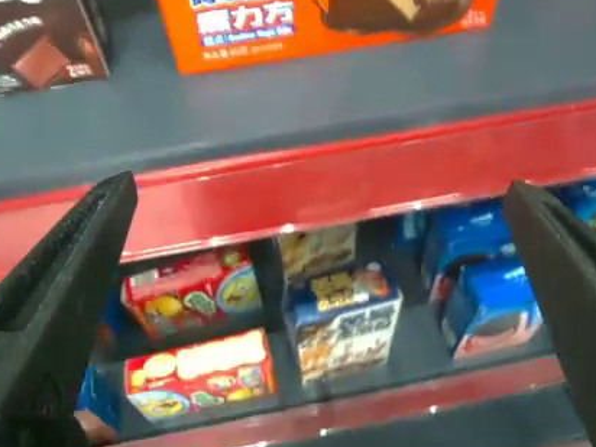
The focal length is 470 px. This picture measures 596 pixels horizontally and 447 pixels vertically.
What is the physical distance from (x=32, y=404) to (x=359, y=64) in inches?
8.18

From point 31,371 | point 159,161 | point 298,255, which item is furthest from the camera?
point 298,255

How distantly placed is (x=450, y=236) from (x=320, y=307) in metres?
0.176

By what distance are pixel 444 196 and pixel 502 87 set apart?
5.6 centimetres

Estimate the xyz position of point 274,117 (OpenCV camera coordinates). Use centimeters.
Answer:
(-1.1, -4.9, 21.7)

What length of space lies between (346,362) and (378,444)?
0.295ft

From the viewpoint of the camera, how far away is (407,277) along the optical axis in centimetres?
59.4

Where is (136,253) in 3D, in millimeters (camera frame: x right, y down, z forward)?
(-76, 14, 220)

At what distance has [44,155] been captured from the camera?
213mm

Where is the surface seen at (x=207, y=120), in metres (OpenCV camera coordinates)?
(-0.042, -0.048, 0.220)

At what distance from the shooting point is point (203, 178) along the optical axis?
0.672 feet

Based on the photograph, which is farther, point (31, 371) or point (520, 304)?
point (520, 304)

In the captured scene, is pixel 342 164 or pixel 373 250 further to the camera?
pixel 373 250

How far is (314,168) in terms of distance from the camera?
0.211 meters

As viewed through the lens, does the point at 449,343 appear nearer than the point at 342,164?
No

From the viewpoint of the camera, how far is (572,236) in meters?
0.103

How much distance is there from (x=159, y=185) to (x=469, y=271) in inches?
14.62

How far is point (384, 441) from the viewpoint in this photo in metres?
0.500

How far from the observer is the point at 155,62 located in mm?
247

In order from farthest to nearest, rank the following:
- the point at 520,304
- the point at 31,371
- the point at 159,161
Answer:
the point at 520,304 → the point at 159,161 → the point at 31,371

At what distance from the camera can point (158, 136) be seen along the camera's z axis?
21.5 centimetres

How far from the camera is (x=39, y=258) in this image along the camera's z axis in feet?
0.290

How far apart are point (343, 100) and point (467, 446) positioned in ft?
1.429
